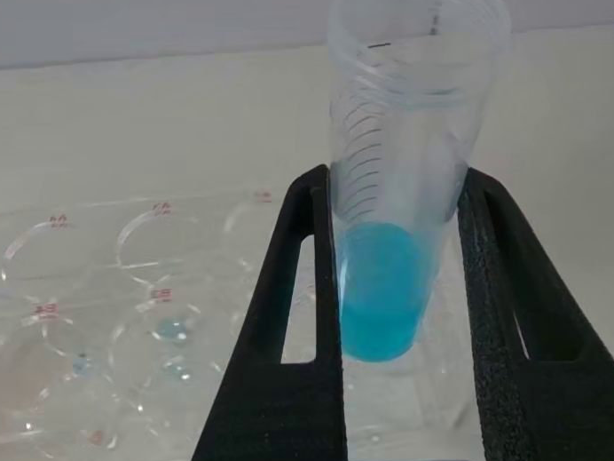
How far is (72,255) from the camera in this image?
29.3 centimetres

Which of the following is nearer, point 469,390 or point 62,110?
point 469,390

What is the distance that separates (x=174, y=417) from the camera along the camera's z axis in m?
0.24

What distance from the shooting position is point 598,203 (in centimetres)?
30.8

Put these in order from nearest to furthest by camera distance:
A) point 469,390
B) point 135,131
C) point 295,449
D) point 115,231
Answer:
point 295,449
point 469,390
point 115,231
point 135,131

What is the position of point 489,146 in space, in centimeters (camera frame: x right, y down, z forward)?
(10.9, -5.0, 33.2)

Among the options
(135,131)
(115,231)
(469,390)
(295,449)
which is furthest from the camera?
(135,131)

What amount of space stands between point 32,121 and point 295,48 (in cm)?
16.8

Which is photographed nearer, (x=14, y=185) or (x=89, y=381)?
(x=89, y=381)

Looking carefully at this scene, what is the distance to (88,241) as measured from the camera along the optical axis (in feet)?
0.98

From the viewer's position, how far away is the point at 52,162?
32.8 centimetres

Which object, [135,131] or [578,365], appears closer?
[578,365]

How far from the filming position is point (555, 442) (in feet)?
0.22

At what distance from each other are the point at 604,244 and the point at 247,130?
21.0 cm

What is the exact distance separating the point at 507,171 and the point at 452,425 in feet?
0.49

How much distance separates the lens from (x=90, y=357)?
0.26 m

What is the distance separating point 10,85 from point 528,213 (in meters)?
0.32

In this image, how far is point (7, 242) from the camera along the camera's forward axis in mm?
298

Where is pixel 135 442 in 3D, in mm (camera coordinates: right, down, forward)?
(-69, 85, 241)

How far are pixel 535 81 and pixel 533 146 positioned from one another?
61 millimetres

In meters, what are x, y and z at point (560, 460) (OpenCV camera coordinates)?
(0.029, 0.026, 0.064)

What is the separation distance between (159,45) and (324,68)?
0.349ft

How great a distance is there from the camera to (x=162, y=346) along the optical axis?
26.3cm
